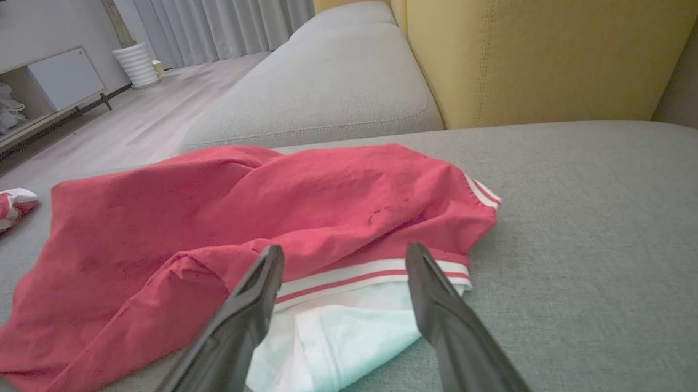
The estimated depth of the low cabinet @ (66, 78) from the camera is 84.5 inches.
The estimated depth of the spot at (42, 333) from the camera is 6.9 inches.
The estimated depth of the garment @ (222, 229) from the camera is 8.6 inches.
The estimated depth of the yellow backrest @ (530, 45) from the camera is 17.5 inches.
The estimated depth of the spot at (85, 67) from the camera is 90.6 inches.
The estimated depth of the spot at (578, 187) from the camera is 10.6 inches.
